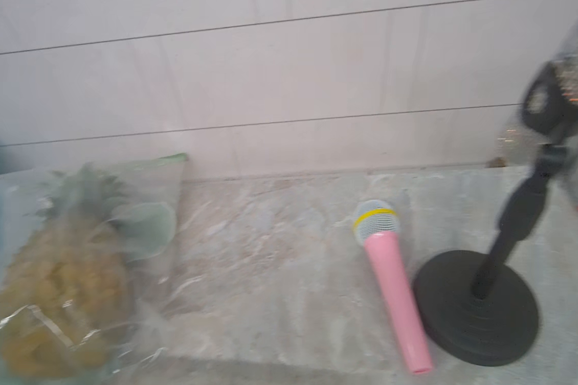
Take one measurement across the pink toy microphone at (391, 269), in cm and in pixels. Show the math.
Actual size ≈ 17.9 cm
Edge pixels: (367, 200), (428, 371)
Size in pixels = √((428 - 367)² + (371 - 200)²) = 182 px
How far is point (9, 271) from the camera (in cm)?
31.9
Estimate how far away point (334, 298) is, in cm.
37.4
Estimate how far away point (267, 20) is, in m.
0.389
